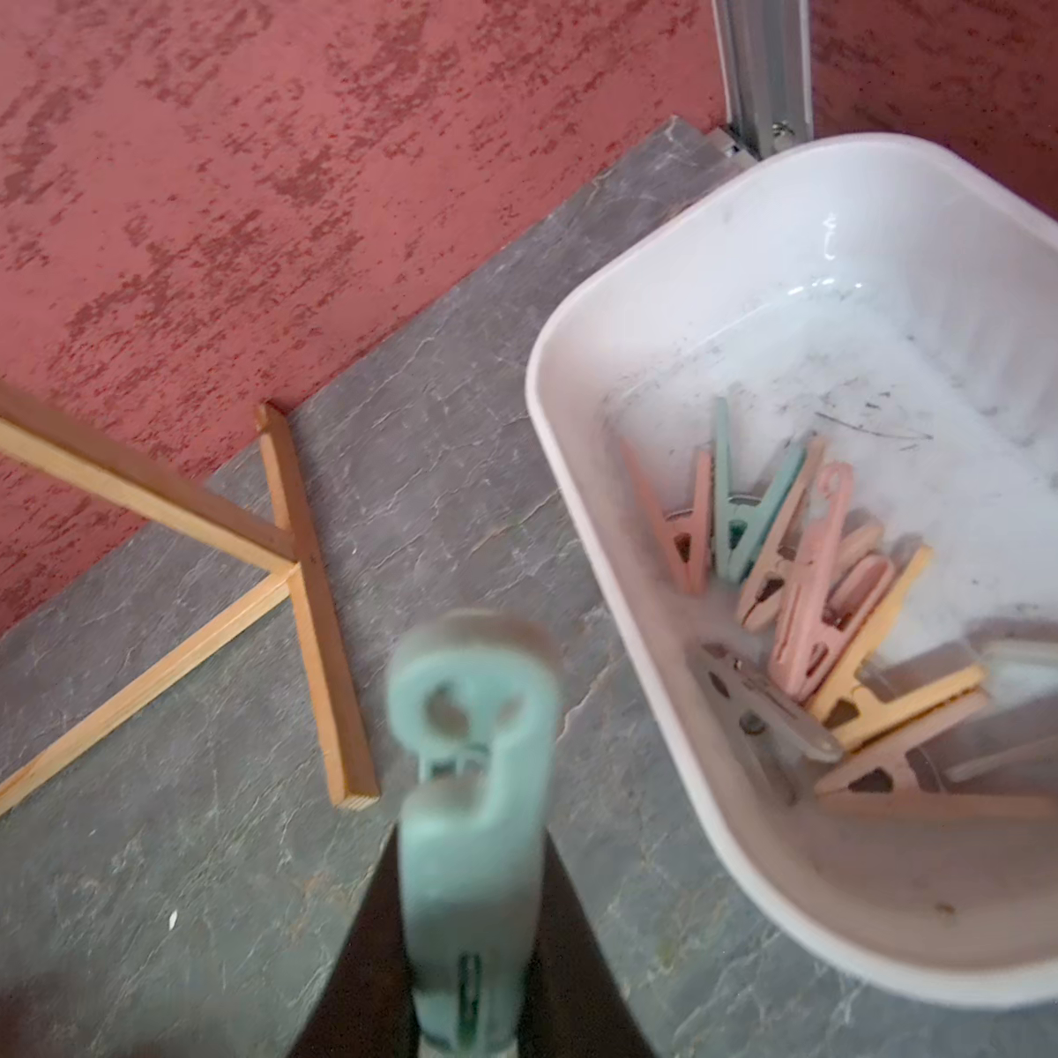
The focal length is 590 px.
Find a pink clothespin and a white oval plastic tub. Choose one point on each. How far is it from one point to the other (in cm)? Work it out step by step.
Pink clothespin: pixel (821, 619), depth ≈ 20.3 cm
White oval plastic tub: pixel (1056, 431), depth ≈ 20.1 cm
Offset in the image plane ≈ 9.9 cm
Depth offset = 20.3 - 20.1 = 0.2 cm
Distance = sqrt(offset in the image plane^2 + depth offset^2) = sqrt(9.9^2 + 0.2^2) = 9.9 cm
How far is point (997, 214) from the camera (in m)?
0.187
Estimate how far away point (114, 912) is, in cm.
34.2
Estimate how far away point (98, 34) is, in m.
0.267
